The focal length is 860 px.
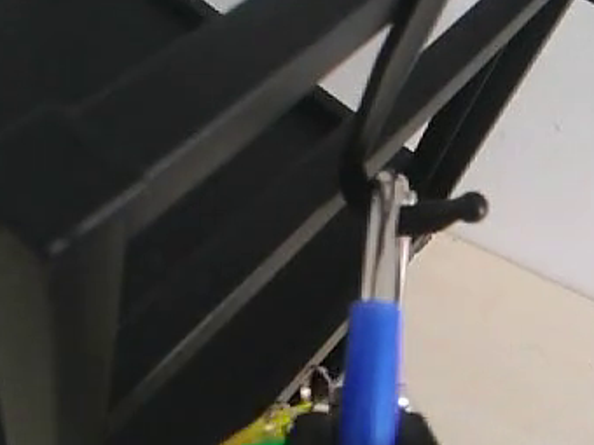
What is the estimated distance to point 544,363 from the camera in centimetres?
55.1

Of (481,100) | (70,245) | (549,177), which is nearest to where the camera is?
(70,245)

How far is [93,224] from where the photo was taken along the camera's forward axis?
0.078 meters

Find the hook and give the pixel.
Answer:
[444, 210]

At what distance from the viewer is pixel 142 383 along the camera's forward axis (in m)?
0.135

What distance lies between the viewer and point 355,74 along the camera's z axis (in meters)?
0.542

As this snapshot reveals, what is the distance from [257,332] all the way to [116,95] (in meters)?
0.246

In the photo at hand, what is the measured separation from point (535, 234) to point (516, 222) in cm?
1.6

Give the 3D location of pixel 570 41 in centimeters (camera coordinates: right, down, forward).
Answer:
(14.5, -9.6, 45.1)

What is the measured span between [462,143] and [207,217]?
0.106 meters

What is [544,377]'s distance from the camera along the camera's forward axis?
545mm

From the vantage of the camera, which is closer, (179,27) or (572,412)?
(179,27)

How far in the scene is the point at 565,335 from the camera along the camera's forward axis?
0.568 metres

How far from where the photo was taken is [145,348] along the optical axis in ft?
0.452

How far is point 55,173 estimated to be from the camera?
0.079 meters

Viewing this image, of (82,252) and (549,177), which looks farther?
(549,177)

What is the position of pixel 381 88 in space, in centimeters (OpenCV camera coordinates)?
(1.3, -2.1, 13.3)

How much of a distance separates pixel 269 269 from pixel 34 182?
0.267 ft
